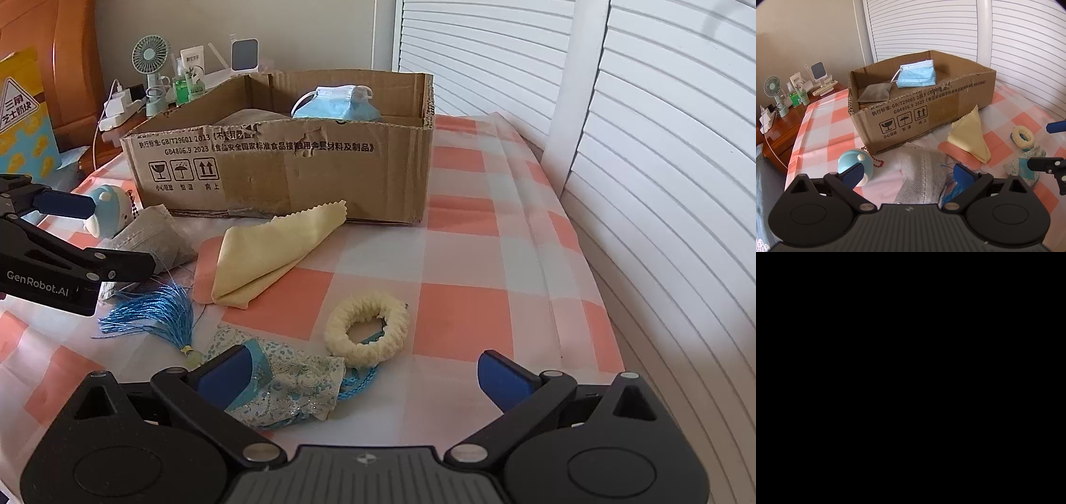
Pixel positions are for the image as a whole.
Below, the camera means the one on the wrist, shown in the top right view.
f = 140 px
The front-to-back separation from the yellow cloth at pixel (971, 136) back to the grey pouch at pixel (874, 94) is 88mm.
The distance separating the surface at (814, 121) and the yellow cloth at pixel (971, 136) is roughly 345mm.
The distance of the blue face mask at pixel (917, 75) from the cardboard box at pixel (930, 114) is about 143mm.
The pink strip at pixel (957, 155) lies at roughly 188mm from the camera.
